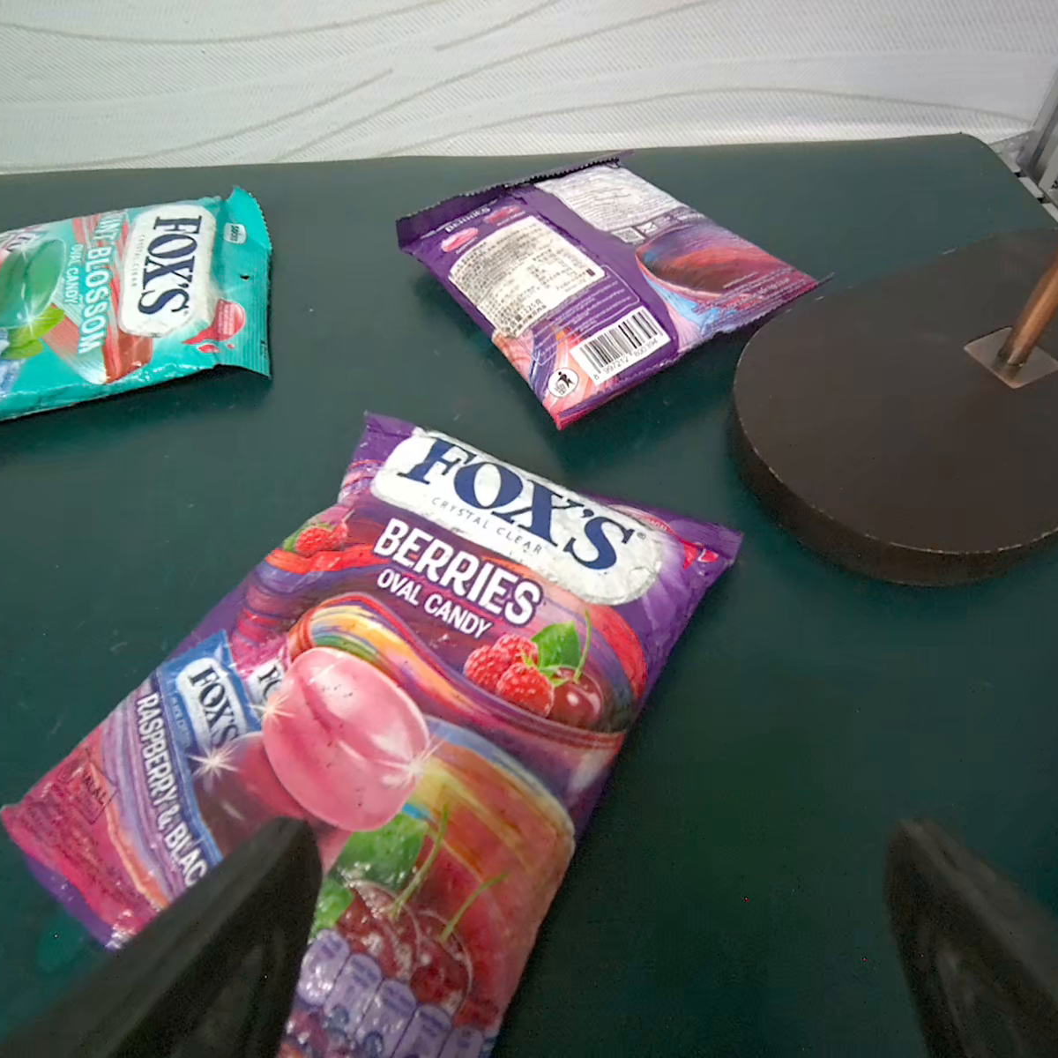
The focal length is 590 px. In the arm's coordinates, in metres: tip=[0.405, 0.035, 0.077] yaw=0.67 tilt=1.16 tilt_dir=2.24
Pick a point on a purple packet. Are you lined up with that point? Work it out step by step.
Purple packet: at (598, 277)
Going straight down, the gripper lands at: (595, 924)
Gap right in the picture ≈ 0.002 m
Gap up in the picture ≈ 0.228 m
Picture right, in the arm's axes = (cos(yaw), sin(yaw)) = (cos(0.67), sin(0.67)) = (0.784, 0.621)
Picture up, in the arm's axes = (-sin(yaw), cos(yaw)) = (-0.621, 0.784)
Move = gap right × picture right + gap up × picture up = 0.002 × (0.784, 0.621) + 0.228 × (-0.621, 0.784) = (-0.140, 0.180) m
Target = tip + move = (0.405, 0.035) + (-0.140, 0.180) = (0.265, 0.215) m
Length of the move = √((-0.140)² + 0.180²) = 0.228 m
Lined up (within 0.02 m)? 0.228 ≥ 0.02, so no
